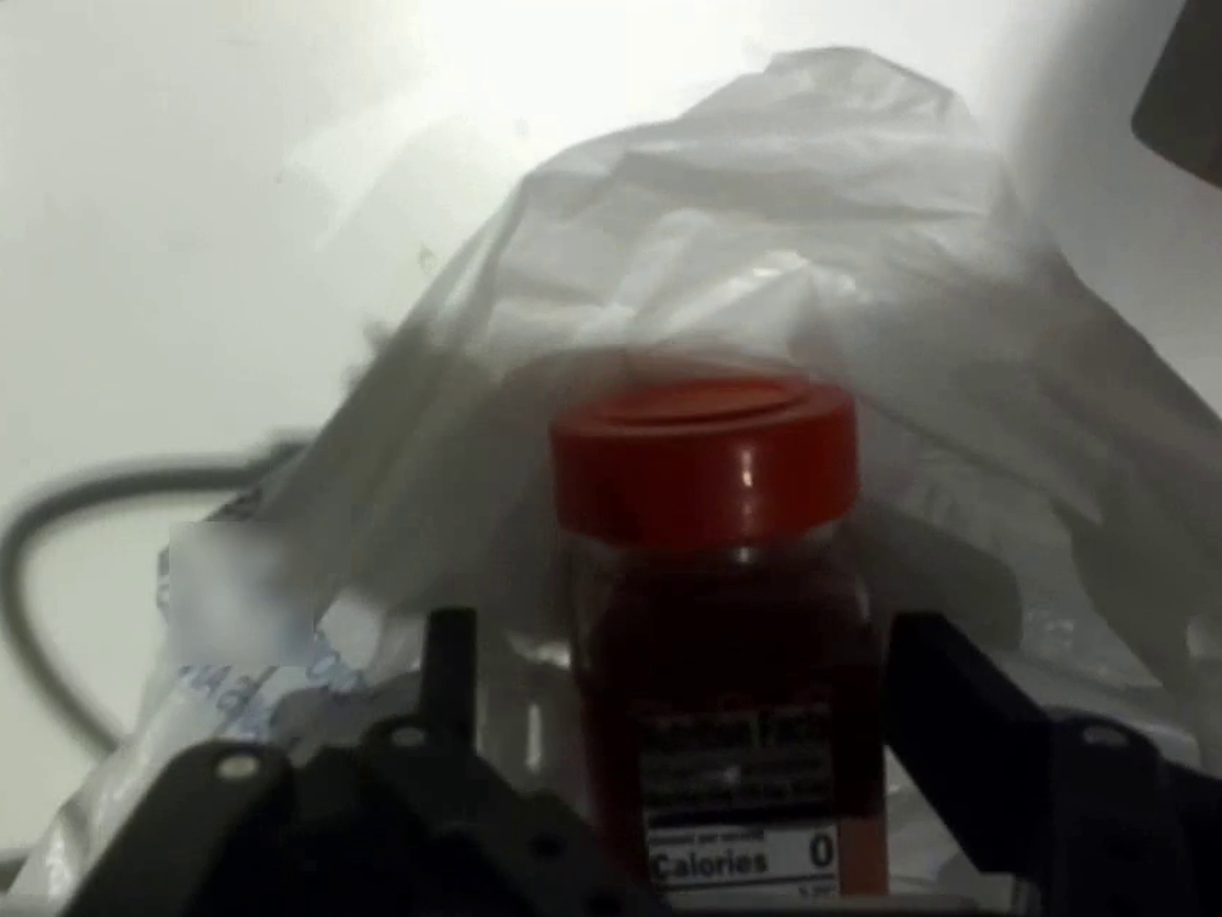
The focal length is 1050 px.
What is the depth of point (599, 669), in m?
0.14
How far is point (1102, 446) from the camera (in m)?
0.16
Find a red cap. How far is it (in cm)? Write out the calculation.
Pixel: (701, 463)
Edges: (554, 476), (856, 452)
Apparent size = sqrt((856 - 554)^2 + (476 - 452)^2) = 303 px
Physical size ≈ 3.9 cm
Distance = focal length * physical size / apparent size = 1050 * 3.9 / 303 = 13.5 cm
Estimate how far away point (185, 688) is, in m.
0.14
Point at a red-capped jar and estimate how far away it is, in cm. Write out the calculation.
Pixel: (727, 649)
Edges: (573, 660), (876, 627)
Apparent size = sqrt((876 - 573)^2 + (660 - 627)^2) = 305 px
Physical size ≈ 4.1 cm
Distance = focal length * physical size / apparent size = 1050 * 4.1 / 305 = 14.1 cm
